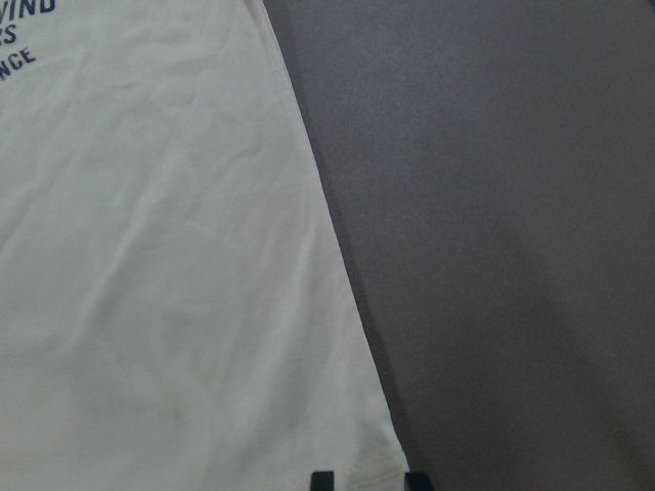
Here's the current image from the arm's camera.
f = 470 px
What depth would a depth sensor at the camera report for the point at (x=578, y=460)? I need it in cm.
16.6 cm
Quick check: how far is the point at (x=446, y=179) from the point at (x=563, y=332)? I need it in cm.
7.8 cm
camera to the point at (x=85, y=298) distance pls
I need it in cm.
19.5 cm
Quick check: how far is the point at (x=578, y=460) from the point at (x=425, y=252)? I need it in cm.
9.3 cm
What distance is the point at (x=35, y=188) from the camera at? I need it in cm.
21.1 cm
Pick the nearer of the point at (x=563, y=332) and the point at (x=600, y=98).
the point at (x=563, y=332)
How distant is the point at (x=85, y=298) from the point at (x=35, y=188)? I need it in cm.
5.8 cm
